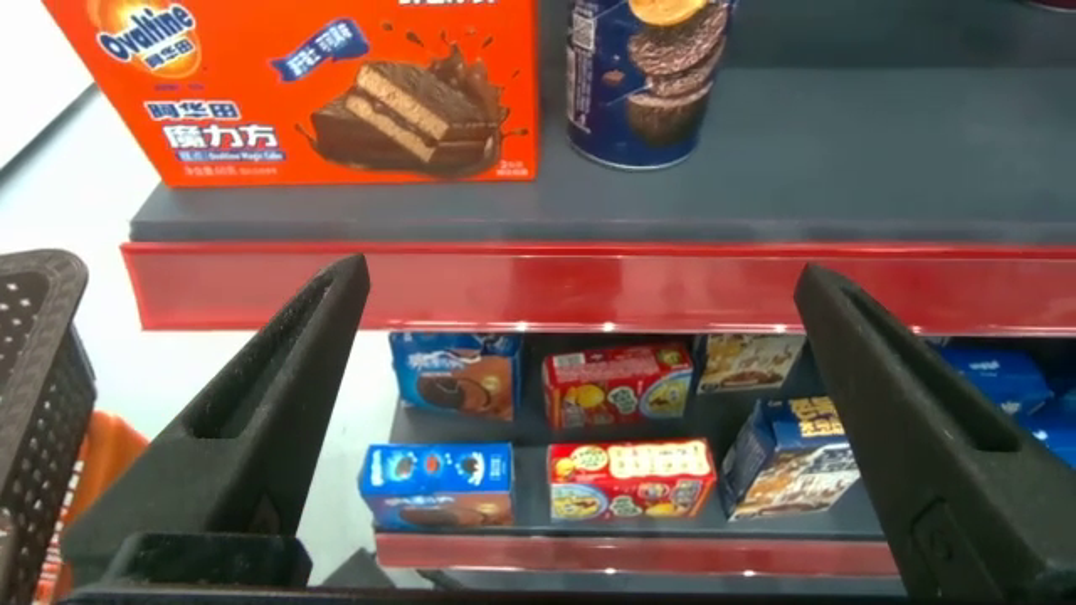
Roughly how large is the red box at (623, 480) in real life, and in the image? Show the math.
Actual size ≈ 14.5 cm
Edges: (551, 483), (715, 477)
Apparent size = √((715 - 551)² + (483 - 477)²) = 164 px
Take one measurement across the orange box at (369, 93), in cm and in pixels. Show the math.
Actual size ≈ 17.2 cm
Edges: (105, 93), (537, 93)
Apparent size = 537 - 105 = 432 px
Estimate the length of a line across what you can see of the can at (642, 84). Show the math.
Actual size ≈ 6.2 cm
Edges: (567, 84), (713, 84)
Apparent size = 713 - 567 = 146 px
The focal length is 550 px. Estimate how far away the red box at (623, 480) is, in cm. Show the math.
Depth = focal length · actual size / apparent size = 550 · 14.5 / 164 = 48.6 cm
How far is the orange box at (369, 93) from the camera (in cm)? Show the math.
Depth = focal length · actual size / apparent size = 550 · 17.2 / 432 = 21.9 cm
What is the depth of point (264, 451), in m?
0.080
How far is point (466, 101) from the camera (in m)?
0.218
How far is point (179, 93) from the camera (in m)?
0.217
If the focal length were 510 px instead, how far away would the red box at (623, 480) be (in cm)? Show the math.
Depth = focal length · actual size / apparent size = 510 · 14.5 / 164 = 45.1 cm
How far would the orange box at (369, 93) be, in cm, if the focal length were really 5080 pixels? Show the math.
Depth = focal length · actual size / apparent size = 5080 · 17.2 / 432 = 202.3 cm
